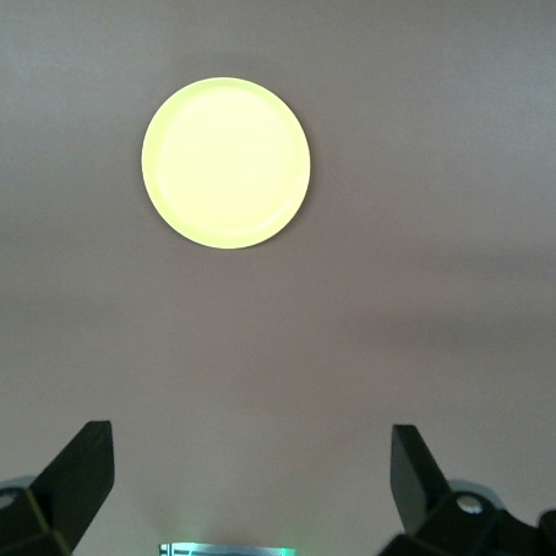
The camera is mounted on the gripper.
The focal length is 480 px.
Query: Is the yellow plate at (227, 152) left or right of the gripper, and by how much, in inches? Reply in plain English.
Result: Around 2.1 in to the left.
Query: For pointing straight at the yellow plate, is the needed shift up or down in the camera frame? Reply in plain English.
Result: Up.
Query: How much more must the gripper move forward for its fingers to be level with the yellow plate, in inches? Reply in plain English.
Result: 15.2 in more.
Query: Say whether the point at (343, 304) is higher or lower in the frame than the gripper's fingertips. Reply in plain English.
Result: The point at (343, 304) is higher in the frame.
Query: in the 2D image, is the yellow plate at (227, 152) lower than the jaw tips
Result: No.
